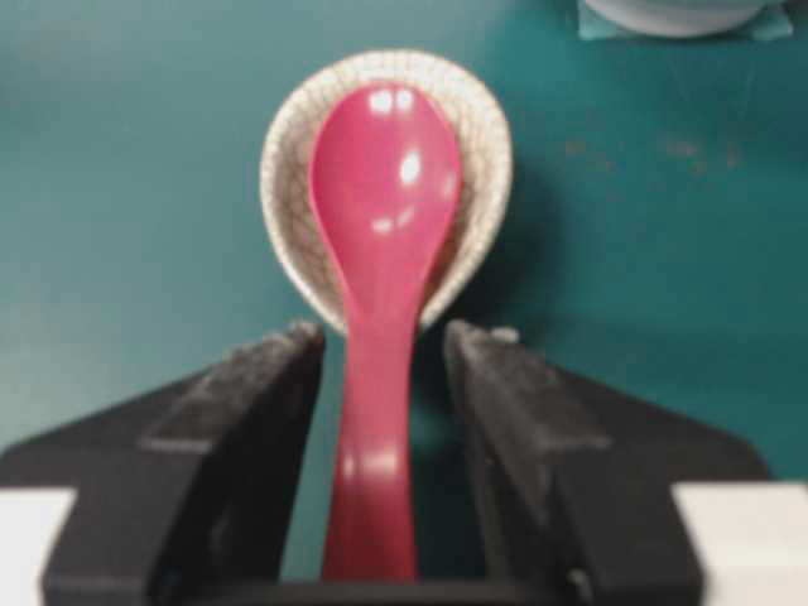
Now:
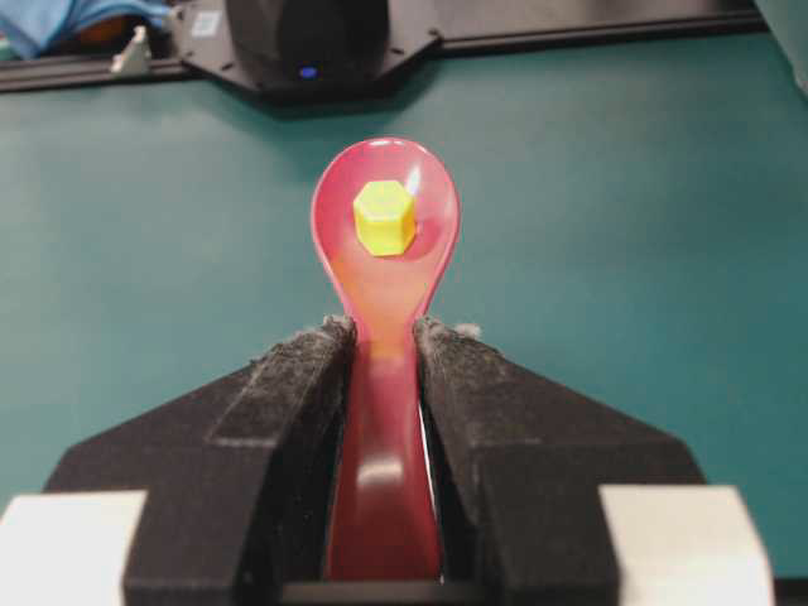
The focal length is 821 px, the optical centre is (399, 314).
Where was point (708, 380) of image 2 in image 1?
out of view
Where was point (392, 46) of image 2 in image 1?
out of view
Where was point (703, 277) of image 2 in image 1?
out of view
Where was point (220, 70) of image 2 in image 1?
out of view
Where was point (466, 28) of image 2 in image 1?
out of view
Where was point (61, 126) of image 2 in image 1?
out of view
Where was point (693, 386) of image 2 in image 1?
out of view
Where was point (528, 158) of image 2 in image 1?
out of view
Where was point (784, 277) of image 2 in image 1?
out of view
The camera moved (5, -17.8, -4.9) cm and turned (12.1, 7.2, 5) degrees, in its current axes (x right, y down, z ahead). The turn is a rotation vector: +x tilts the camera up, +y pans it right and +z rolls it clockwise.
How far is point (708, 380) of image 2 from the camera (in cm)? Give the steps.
In image 1: out of view, so can't triangulate
Depth by eye ≈ 42.2 cm
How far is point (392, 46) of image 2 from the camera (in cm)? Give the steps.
In image 1: out of view, so can't triangulate
Depth by eye ≈ 62.7 cm
